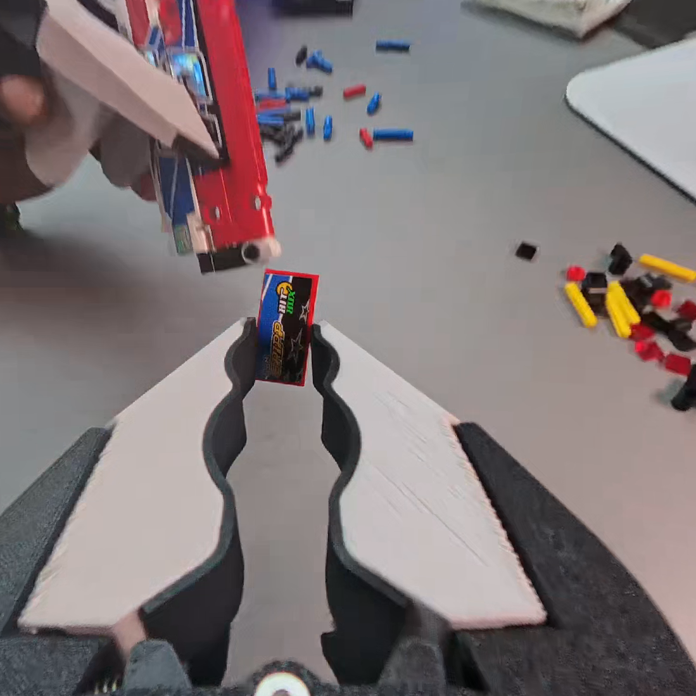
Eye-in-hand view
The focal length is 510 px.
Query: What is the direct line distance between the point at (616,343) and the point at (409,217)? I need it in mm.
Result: About 115 mm.
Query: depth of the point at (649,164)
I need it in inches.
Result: Roughly 12.2 in.
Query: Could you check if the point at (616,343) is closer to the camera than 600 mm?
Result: Yes.
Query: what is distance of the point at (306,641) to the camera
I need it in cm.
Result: The camera is 15.9 cm from the point at (306,641).
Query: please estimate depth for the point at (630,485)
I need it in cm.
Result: Looks like 19.8 cm.
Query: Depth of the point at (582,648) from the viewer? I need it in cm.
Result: Around 6.3 cm.
